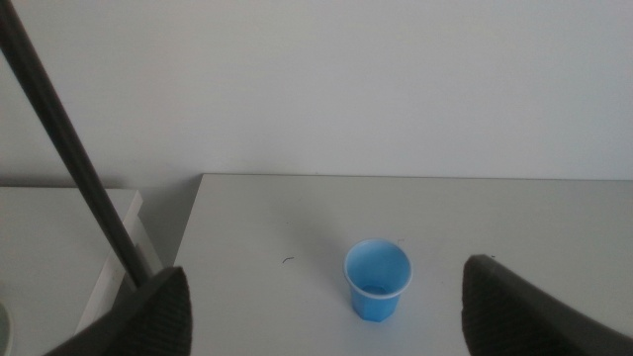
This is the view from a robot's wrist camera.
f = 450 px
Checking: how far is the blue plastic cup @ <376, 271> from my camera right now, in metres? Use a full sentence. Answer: As far as I can tell, the blue plastic cup @ <376, 271> is 0.507 meters from the camera.
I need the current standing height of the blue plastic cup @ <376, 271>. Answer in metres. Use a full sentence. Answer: In this pose, the height of the blue plastic cup @ <376, 271> is 0.077 meters.
